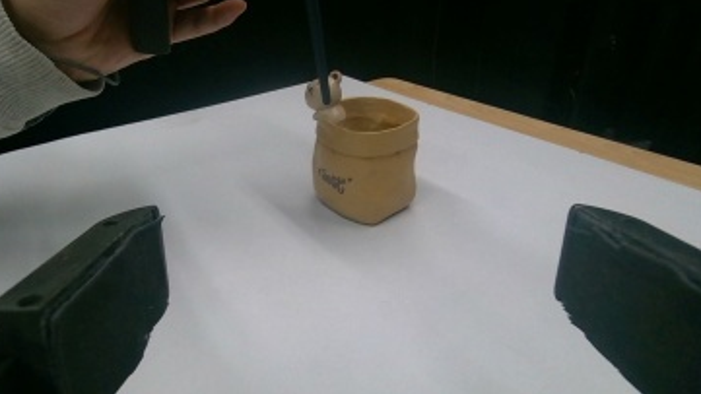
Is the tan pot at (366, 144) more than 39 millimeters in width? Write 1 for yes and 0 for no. 1
